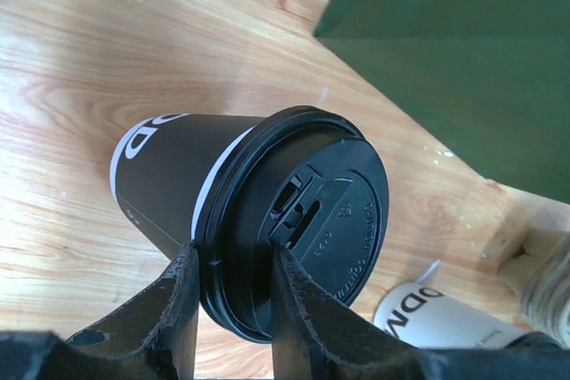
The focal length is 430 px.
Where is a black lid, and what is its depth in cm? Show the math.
Position in the image: (303, 201)
Endpoints: (241, 336), (348, 122)
Span in the image = √((348 - 241)² + (336 - 122)²) = 239 px
True span ≈ 8.5 cm
Depth = focal length × true span / span in the image = 430 × 8.5 / 239 = 15.3 cm
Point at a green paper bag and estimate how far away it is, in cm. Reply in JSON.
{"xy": [506, 45], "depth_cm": 15.9}
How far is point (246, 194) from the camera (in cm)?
13.7
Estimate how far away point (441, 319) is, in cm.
30.1
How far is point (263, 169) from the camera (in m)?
0.138
